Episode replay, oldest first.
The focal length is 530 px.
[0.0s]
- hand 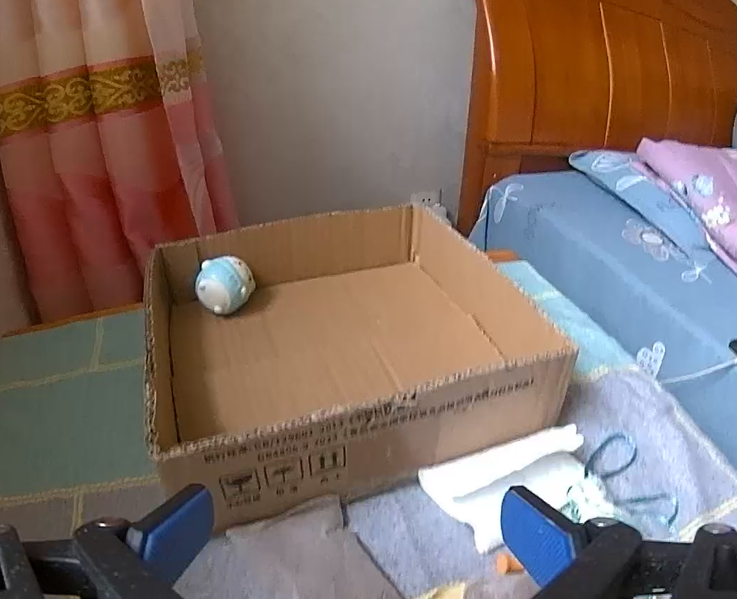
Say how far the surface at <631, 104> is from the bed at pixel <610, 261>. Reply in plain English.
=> The surface at <631, 104> and the bed at pixel <610, 261> are 62.9 centimetres apart.
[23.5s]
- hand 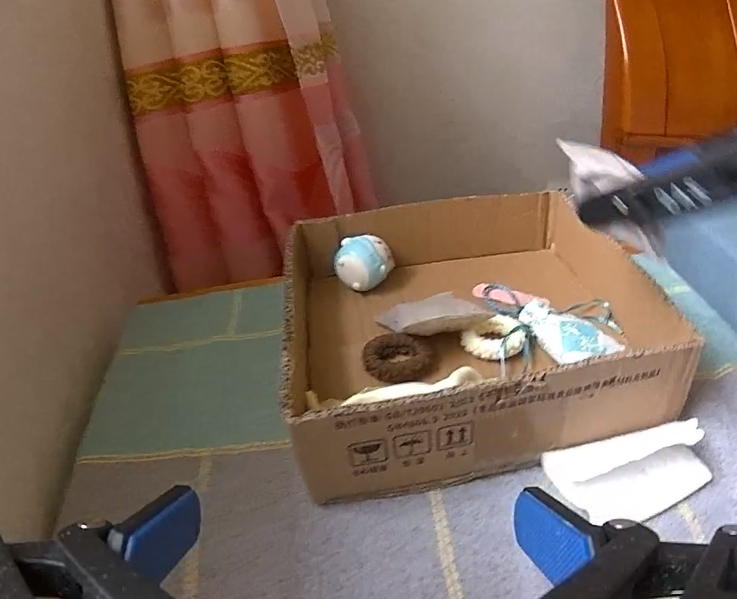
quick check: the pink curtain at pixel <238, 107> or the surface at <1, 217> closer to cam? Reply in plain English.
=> Between the pink curtain at pixel <238, 107> and the surface at <1, 217>, the one closer to the camera is the surface at <1, 217>.
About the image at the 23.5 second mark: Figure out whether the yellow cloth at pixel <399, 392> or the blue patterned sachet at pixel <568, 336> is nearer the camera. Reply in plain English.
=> Of the blue patterned sachet at pixel <568, 336> and the yellow cloth at pixel <399, 392>, the lower depth value goes to the yellow cloth.
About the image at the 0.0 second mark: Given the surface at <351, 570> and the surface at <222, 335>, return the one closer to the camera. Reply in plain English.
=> Depth-wise, of the surface at <351, 570> and the surface at <222, 335>, the nearer is the surface at <351, 570>.
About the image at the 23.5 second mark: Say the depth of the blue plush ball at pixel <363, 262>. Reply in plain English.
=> Relative to the camera, the blue plush ball at pixel <363, 262> sits at a depth of 43.9 centimetres.
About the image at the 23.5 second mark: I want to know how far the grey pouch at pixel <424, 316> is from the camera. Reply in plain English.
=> The photo places the grey pouch at pixel <424, 316> at a depth of 35.3 centimetres.
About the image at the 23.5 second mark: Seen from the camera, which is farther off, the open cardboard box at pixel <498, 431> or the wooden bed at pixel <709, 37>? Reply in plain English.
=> Of the open cardboard box at pixel <498, 431> and the wooden bed at pixel <709, 37>, the one sitting further away is the wooden bed.
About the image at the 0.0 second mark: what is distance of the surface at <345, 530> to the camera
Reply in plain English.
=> The photo places the surface at <345, 530> at a depth of 27.0 centimetres.
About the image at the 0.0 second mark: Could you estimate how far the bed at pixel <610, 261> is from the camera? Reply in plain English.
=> The z-distance from the camera to the bed at pixel <610, 261> is 84.5 centimetres.
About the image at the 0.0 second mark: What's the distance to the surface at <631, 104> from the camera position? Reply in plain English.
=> The range from the camera to the surface at <631, 104> is 118.9 centimetres.
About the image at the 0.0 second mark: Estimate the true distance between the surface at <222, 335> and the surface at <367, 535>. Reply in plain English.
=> The estimated distance from the surface at <367, 535> to the surface at <222, 335> is 20.8 centimetres.
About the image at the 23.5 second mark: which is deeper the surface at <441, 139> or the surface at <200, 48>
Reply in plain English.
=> As for the surface at <441, 139> and the surface at <200, 48>, the farther away is the surface at <441, 139>.
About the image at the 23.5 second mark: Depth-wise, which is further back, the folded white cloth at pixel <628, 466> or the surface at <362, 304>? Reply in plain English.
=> Looking at the folded white cloth at pixel <628, 466> and the surface at <362, 304>, the one further back is the surface at <362, 304>.
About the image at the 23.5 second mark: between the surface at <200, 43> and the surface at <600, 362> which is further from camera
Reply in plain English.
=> Checking the surface at <200, 43> against the surface at <600, 362>, the farther from the camera turns out to be the surface at <200, 43>.
